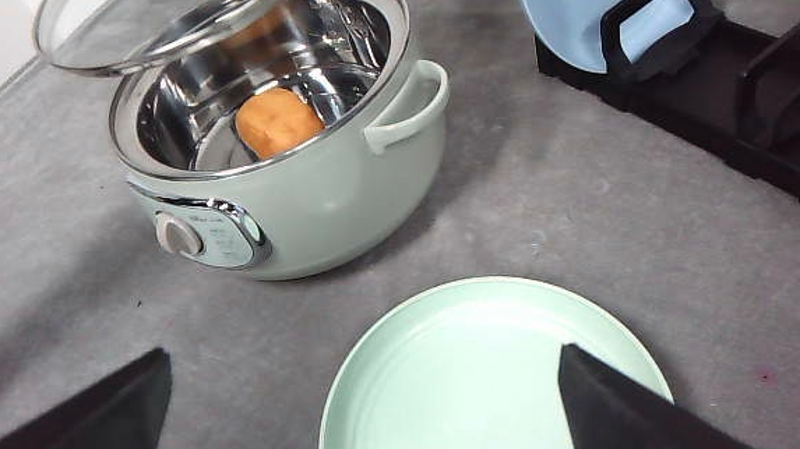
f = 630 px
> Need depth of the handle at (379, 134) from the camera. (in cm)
40.2
